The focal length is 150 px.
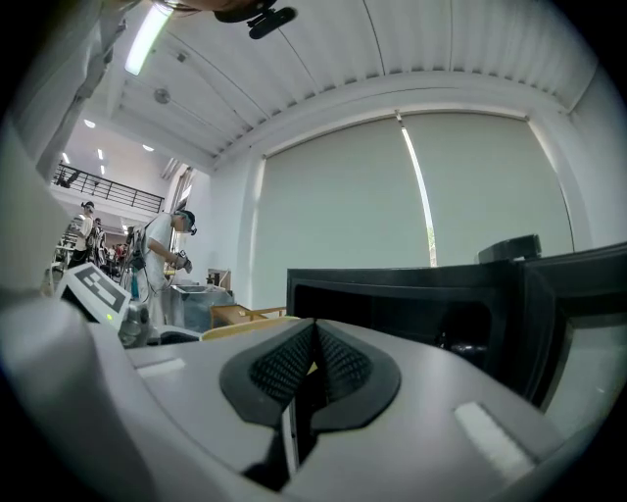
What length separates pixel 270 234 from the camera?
1588 millimetres

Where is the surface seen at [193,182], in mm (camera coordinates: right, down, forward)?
(-2812, -1496, 2706)

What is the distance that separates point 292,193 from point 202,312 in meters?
1.53

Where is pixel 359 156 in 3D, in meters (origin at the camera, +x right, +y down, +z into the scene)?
(0.415, -0.854, 1.233)

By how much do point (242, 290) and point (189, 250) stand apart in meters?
1.61

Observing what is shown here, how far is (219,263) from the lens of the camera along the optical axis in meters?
1.65

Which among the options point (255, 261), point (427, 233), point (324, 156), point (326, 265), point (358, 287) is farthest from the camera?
point (255, 261)

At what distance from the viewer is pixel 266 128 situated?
1525 mm

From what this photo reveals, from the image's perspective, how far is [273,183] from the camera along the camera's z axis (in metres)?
1.69

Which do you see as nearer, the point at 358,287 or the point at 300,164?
the point at 358,287

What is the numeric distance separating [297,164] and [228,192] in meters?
1.03

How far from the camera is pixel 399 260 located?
39.19 inches

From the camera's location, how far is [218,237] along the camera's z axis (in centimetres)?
173.8

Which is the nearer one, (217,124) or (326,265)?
(326,265)

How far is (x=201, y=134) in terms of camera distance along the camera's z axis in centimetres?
158.8

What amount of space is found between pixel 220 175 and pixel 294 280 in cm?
259.4

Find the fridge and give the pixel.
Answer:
(421, 304)

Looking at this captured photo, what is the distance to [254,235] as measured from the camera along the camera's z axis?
67.21 inches
